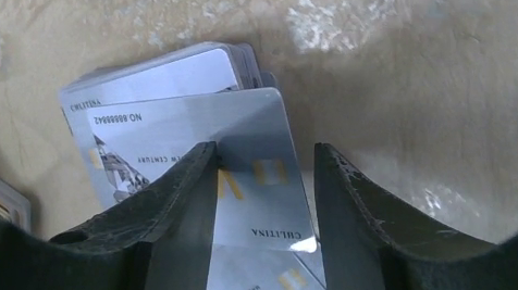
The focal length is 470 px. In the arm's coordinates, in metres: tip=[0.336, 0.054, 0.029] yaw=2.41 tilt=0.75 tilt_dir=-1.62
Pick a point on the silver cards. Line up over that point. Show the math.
Silver cards: at (173, 85)
Spot straight below the gripper: (267, 158)
Error right in the image ~ -0.033 m
Error up in the image ~ 0.020 m
Image right, in the arm's axes = (cos(yaw), sin(yaw)) = (cos(2.41), sin(2.41)) = (-0.744, 0.668)
Image up, in the arm's axes = (-sin(yaw), cos(yaw)) = (-0.668, -0.744)
Move = error right * image right + error up * image up = -0.033 * (-0.744, 0.668) + 0.020 * (-0.668, -0.744) = (0.011, -0.037) m
Target = tip + move = (0.336, 0.054) + (0.011, -0.037) = (0.347, 0.017) m
Distance to move = sqrt(0.011**2 + (-0.037)**2) = 0.039 m
Already lined up (within 0.02 m)? 0.039 >= 0.02, so no
